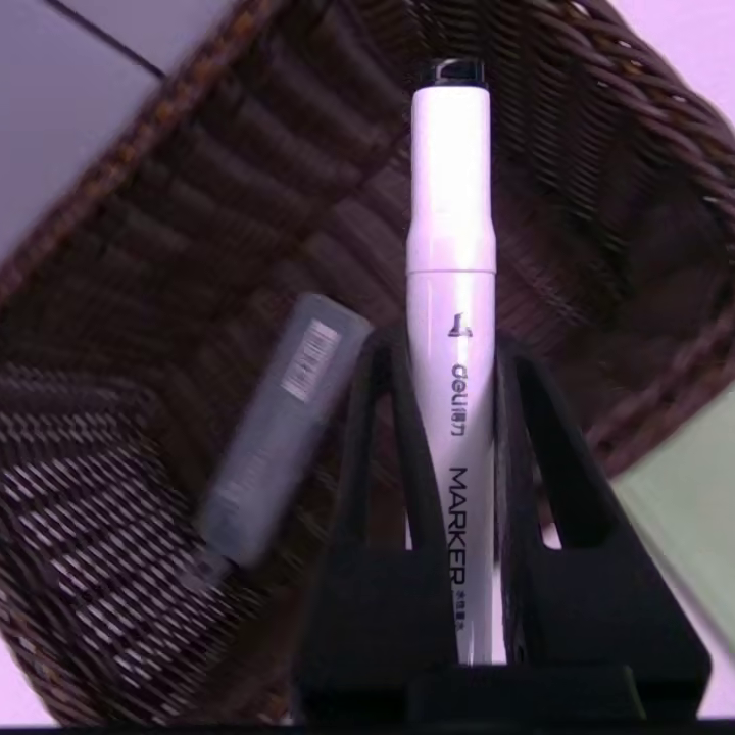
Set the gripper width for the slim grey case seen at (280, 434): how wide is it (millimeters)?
37 millimeters
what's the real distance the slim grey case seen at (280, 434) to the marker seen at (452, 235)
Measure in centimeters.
19 centimeters
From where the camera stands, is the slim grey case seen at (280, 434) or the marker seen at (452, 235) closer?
The marker
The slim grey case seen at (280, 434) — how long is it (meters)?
0.15 meters
